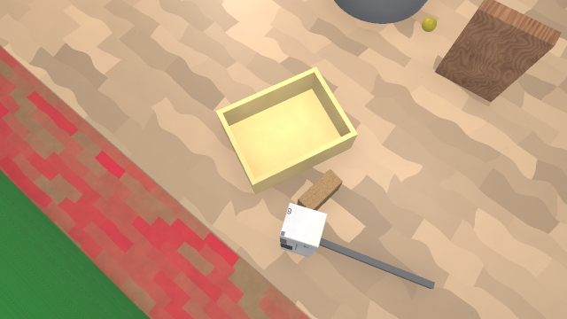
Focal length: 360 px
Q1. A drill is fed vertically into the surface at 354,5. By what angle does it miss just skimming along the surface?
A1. 9°.

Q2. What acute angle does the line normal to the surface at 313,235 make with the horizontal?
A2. 90°.

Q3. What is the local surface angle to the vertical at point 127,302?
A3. 1°.

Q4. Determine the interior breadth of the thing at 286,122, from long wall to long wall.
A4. 0.12 meters.

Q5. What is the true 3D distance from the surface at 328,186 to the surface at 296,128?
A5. 0.13 meters.

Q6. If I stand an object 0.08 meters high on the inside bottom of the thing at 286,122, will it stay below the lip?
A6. No.

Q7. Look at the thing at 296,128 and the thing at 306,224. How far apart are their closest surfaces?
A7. 0.07 meters.

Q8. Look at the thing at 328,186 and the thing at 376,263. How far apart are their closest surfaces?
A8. 0.04 meters.

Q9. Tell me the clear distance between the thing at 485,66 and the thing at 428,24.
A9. 0.06 meters.

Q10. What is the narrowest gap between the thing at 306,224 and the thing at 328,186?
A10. 0.02 meters.

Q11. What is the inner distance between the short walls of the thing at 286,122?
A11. 0.17 meters.

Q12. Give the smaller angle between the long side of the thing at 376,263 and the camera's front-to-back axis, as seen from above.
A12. 68°.

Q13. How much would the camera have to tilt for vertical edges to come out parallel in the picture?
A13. 71°.

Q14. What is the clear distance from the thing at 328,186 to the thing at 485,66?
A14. 0.29 meters.

